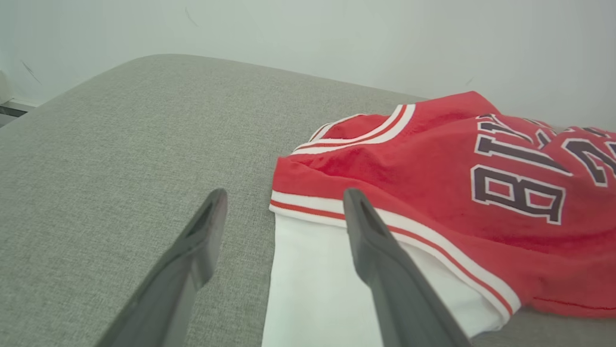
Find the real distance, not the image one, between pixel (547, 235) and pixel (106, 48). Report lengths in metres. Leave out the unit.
0.840
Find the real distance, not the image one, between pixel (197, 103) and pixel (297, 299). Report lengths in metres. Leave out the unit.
0.241
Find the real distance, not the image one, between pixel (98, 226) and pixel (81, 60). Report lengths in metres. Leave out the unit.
0.709
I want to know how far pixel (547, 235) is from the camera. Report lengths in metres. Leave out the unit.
0.196
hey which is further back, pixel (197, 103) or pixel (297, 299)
pixel (197, 103)
